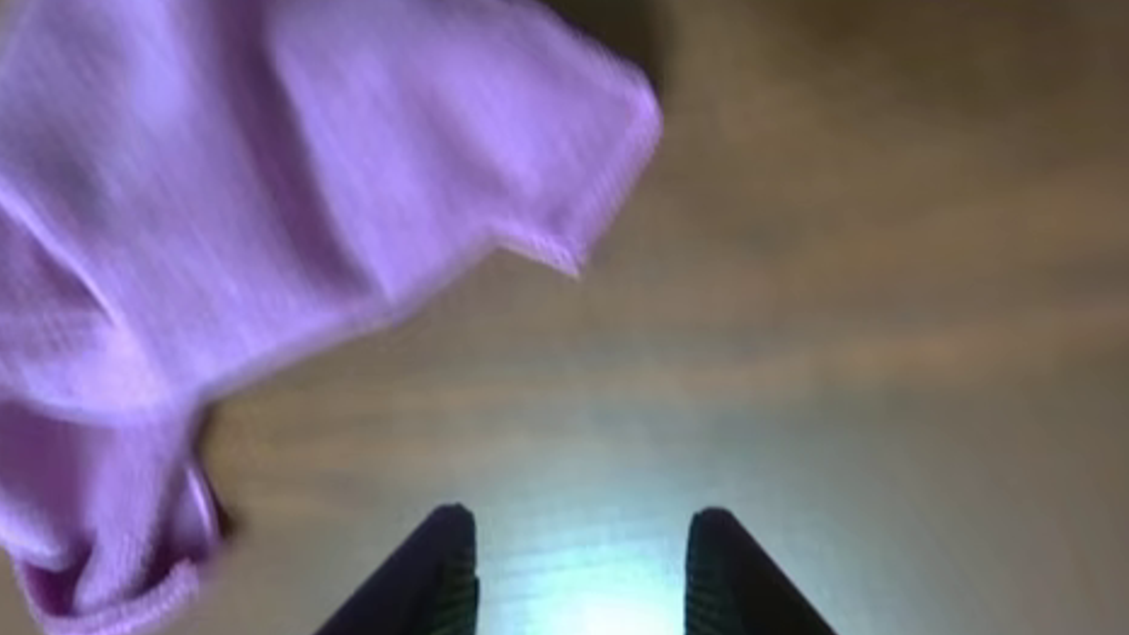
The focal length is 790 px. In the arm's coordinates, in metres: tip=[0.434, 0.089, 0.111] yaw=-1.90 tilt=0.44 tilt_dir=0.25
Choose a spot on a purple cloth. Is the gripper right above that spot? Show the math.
Purple cloth: at (277, 117)
Spot straight below the gripper: (693, 384)
Error right in the image ≈ -0.113 m
Error up in the image ≈ 0.072 m
Image right, in the arm's axes = (cos(yaw), sin(yaw)) = (cos(-1.90), sin(-1.90)) = (-0.323, -0.946)
Image up, in the arm's axes = (-sin(yaw), cos(yaw)) = (0.946, -0.323)
Move = error right * image right + error up * image up = -0.113 * (-0.323, -0.946) + 0.072 * (0.946, -0.323) = (0.105, 0.084) m
Goal = tip + move = (0.434, 0.089) + (0.105, 0.084) = (0.539, 0.173) m
Distance to move = sqrt(0.105^2 + 0.084^2) = 0.134 m
Lined up (within 0.02 m)? 0.134 >= 0.02, so no
